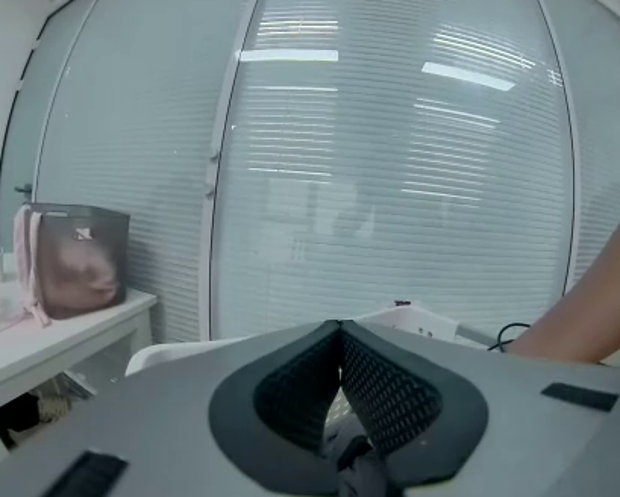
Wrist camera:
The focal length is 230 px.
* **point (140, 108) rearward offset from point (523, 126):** 14.2 cm.
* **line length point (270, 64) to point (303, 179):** 35.9 cm.
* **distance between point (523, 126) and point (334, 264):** 70.5 cm.
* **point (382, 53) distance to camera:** 47.7 cm.
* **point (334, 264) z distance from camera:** 58.9 cm.
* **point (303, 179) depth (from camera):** 56.4 cm.
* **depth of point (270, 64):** 52.3 cm.
